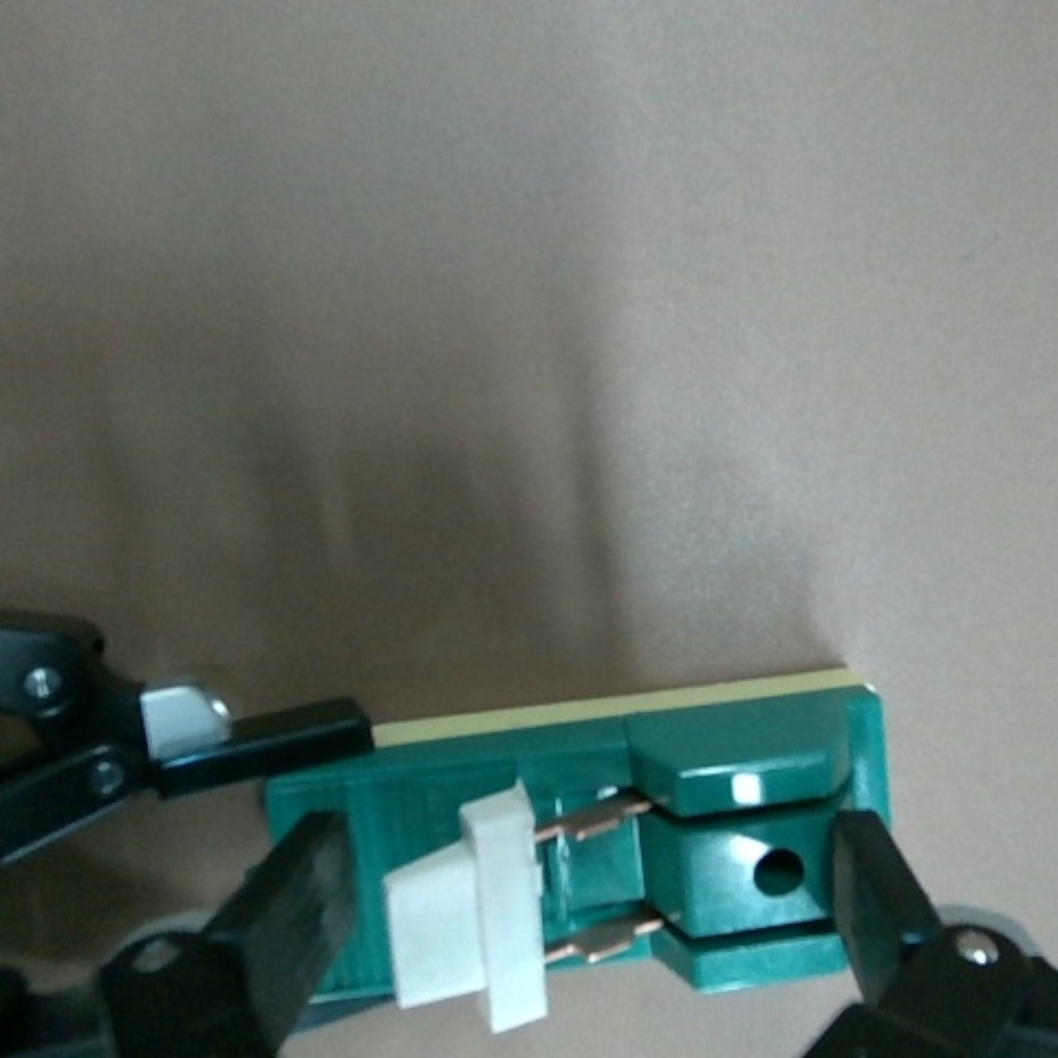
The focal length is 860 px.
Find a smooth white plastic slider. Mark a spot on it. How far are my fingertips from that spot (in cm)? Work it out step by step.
Where the fingertips would meet: at (588, 843), depth ≈ 16.4 cm
Smooth white plastic slider: at (459, 904), depth ≈ 14.0 cm
Forward = object depth − fingertip depth = 14.0 − 16.4 = -2.4 cm
Right of the fingertips ≈ -2.0 cm
Down from the fingertips ≈ 0.2 cm
Total distance = √(forward² + right² + down²) = √((-2.4)² + (-2.0)² + 0.2²) = 3.1 cm
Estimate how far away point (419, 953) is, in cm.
14.0
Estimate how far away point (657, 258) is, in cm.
18.4
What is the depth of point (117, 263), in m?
0.173
